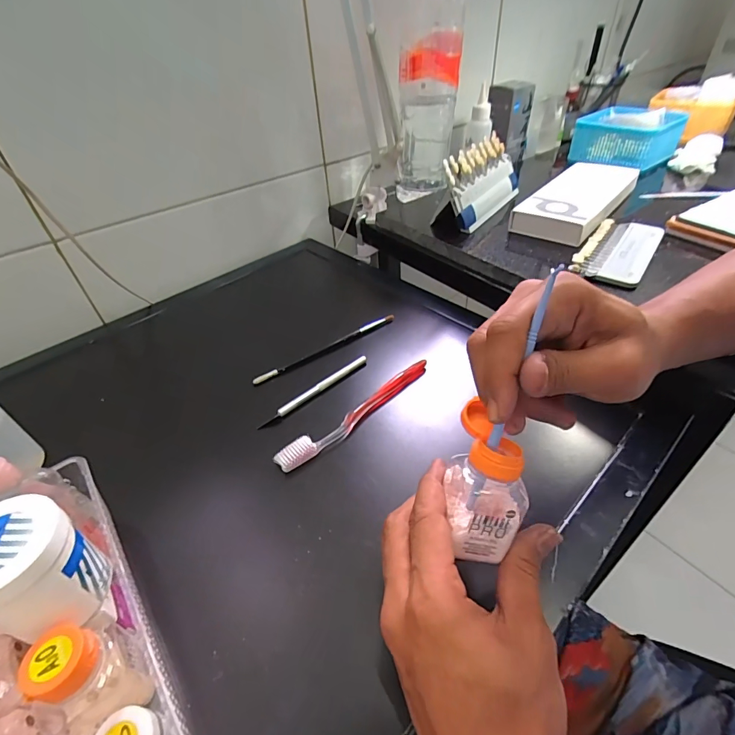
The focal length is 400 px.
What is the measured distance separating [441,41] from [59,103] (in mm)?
561

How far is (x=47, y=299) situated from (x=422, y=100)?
1.881ft

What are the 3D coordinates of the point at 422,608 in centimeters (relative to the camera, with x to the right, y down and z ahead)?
(2.7, 11.7, 19.5)

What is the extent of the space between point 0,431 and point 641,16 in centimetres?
131.8

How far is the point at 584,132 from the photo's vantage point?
0.655m

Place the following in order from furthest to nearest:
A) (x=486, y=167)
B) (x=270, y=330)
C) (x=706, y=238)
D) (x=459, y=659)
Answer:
1. (x=270, y=330)
2. (x=486, y=167)
3. (x=706, y=238)
4. (x=459, y=659)

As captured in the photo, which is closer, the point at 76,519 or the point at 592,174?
the point at 76,519

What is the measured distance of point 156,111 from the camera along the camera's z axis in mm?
623

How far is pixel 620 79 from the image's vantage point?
2.631 feet

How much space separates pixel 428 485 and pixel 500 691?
0.333 ft

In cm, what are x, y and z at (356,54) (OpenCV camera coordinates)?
(-1.2, -35.0, 45.0)

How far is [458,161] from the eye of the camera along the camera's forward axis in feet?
1.633

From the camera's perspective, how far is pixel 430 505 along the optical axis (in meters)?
0.234

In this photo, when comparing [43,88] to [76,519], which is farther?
[43,88]

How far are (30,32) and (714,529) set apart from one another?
1.822 metres

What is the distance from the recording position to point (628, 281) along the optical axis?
15.91 inches

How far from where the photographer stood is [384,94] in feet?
1.689

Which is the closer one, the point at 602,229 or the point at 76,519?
the point at 76,519

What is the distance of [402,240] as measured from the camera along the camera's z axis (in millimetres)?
568

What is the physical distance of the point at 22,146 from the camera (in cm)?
62.6

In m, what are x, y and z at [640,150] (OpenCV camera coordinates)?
(0.413, -0.329, 0.609)

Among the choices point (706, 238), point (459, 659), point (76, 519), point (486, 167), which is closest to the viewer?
point (459, 659)

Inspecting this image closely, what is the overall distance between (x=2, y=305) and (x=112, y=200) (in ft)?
0.976
